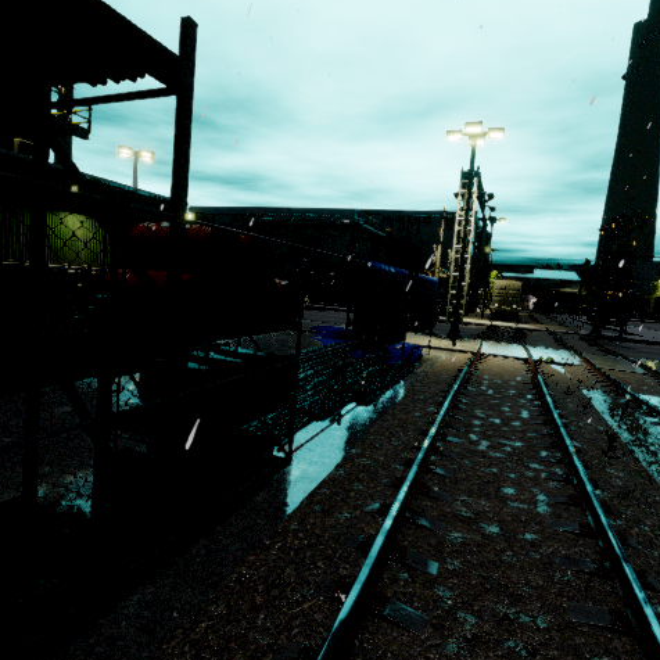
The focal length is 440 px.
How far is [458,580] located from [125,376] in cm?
919

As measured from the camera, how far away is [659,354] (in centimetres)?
2848

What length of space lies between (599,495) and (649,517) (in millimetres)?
546

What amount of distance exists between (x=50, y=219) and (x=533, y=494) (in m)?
12.2

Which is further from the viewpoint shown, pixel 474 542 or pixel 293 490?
pixel 293 490

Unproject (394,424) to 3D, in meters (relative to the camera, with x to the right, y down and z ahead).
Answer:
(1.21, 1.80, 8.60)

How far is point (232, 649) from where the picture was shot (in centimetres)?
315

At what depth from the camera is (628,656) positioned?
11.2 feet

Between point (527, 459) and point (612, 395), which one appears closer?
point (527, 459)

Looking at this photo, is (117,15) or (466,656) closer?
(117,15)

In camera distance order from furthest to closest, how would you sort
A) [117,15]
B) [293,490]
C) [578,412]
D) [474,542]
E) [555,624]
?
[578,412] > [293,490] > [474,542] > [555,624] > [117,15]

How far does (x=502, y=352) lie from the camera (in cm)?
2050

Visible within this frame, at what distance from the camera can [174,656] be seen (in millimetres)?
3101

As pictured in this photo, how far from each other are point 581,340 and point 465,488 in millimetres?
31348

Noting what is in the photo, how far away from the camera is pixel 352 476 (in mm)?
6163

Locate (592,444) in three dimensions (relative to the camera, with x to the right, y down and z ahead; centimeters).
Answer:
(475, 207, 836)

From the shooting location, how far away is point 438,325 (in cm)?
3736

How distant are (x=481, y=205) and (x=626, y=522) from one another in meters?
23.7

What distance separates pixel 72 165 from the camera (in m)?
4.13

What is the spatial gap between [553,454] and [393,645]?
5.41 m

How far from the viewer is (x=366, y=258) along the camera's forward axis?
184 feet

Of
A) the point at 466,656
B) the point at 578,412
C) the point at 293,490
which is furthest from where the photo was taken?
the point at 578,412

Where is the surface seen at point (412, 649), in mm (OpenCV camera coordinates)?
(579, 2268, 3273)
